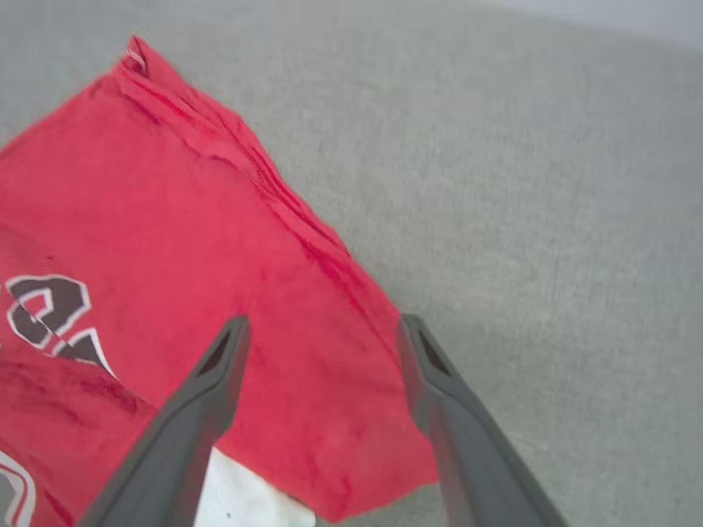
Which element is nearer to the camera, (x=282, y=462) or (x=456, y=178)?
(x=282, y=462)

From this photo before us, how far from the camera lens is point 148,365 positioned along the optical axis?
196mm

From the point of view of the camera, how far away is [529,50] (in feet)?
0.911

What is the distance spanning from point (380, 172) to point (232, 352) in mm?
173

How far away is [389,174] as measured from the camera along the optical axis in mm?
234

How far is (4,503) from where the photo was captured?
20.0 cm

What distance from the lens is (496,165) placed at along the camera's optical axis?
0.786 feet

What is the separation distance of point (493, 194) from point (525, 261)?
45 millimetres

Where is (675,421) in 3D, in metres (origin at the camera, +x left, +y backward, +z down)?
(-0.169, -0.200, 0.083)

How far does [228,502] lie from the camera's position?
18.3 cm

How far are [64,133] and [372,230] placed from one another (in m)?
0.231

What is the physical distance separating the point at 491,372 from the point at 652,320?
9.7 cm

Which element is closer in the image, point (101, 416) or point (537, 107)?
point (101, 416)

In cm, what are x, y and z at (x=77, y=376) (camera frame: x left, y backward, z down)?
(16.5, -20.2, 6.9)

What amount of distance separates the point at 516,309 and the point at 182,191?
215 millimetres

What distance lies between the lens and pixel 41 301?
199mm

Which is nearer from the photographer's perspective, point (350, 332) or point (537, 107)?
point (350, 332)

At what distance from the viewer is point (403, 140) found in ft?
0.797

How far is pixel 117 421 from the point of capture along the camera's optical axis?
193 mm

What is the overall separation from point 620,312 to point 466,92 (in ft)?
0.551

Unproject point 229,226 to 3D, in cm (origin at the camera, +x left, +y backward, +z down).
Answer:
(7.6, -22.1, -2.3)
